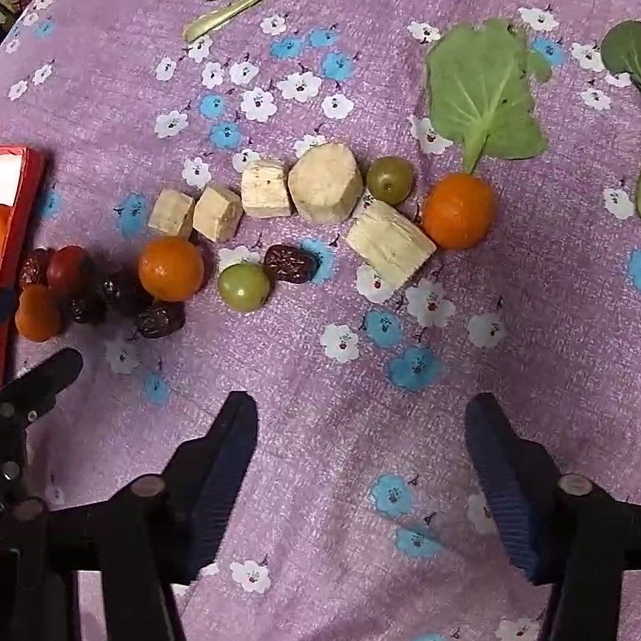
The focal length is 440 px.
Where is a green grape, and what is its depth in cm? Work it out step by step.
Position in the image: (244, 285)
Opposite edges: (244, 263), (244, 311)
Size in pixels = 311 - 263 = 48 px
Actual size ≈ 2.4 cm
Depth = focal length * actual size / size in pixels = 440 * 2.4 / 48 = 22.0 cm
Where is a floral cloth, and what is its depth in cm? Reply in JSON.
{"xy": [363, 589], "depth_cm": 19.6}
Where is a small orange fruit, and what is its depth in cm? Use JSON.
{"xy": [39, 316], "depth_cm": 21.5}
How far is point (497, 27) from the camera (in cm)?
23.2
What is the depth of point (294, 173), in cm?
20.7
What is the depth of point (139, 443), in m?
0.221
